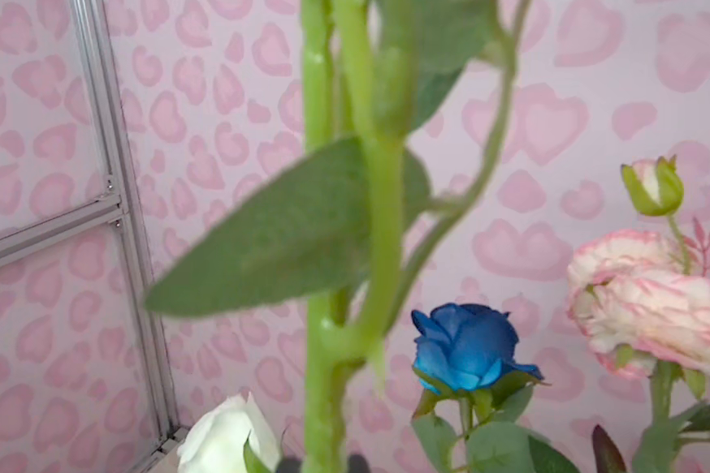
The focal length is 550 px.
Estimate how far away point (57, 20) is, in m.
0.78
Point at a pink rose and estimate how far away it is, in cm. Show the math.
Location: (664, 311)
Edges: (669, 360), (693, 276)
Size in pixels = sqrt((693 - 669)^2 + (360 - 276)^2) = 87 px
Real size: about 3.8 cm
Distance = focal length * real size / size in pixels = 550 * 3.8 / 87 = 24.0 cm
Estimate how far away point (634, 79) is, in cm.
49.6
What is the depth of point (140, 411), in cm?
94.4
